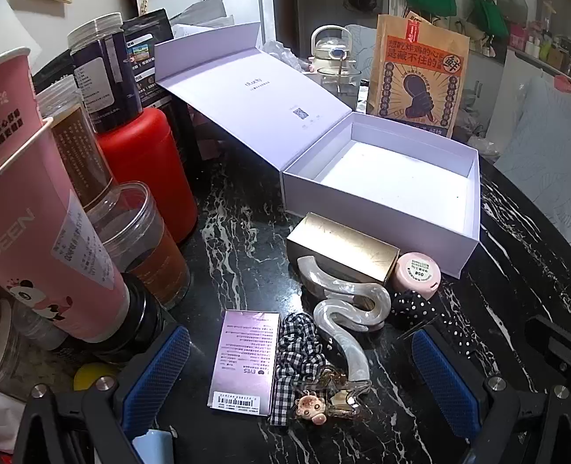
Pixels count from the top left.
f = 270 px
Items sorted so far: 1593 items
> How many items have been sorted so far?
So far, 1593 items have been sorted.
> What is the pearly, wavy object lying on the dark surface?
It looks like an S-shaped hair clip.
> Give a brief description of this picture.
Blue-padded gripper fingers reach over a black marbled surface holding an open, empty box, hair accessories and small packages, with jars and cups crowded on the left.
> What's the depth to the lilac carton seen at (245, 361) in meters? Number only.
0.190
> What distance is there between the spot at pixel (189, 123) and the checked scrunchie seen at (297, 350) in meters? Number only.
0.341
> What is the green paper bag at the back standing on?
The paper bag at the back is brown rather than green, and it stands on the black marbled surface.
